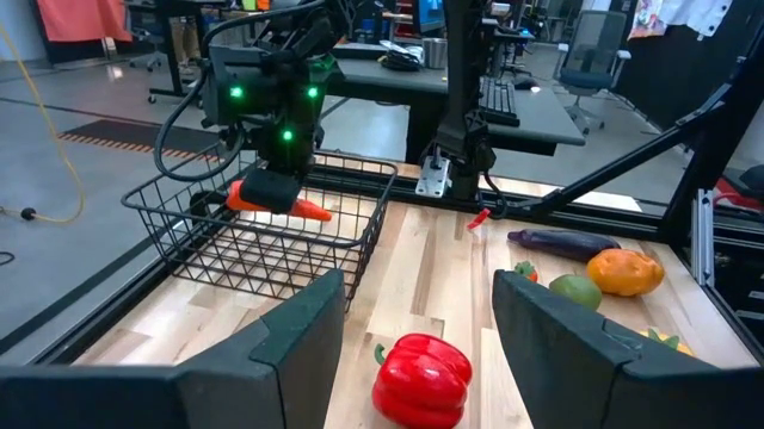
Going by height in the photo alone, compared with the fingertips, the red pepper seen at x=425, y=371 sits lower.
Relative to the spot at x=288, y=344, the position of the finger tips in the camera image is higher.
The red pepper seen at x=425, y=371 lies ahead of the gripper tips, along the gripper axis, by 16.5 centimetres.
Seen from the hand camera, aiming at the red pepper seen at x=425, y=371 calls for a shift down.
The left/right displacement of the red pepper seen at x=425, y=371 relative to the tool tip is 2.3 centimetres right.
